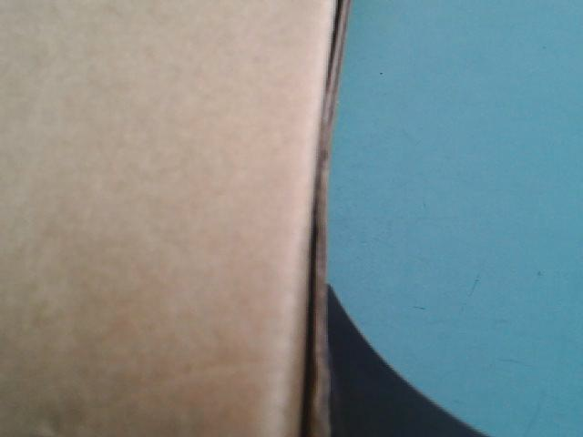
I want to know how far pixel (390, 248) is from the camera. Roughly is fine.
~28 centimeters
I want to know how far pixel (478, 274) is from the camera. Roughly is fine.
~27 centimeters
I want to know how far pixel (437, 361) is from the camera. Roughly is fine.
~25 centimeters
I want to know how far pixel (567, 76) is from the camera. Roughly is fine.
~31 centimeters
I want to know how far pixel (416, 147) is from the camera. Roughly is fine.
~30 centimeters
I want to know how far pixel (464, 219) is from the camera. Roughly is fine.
~28 centimeters
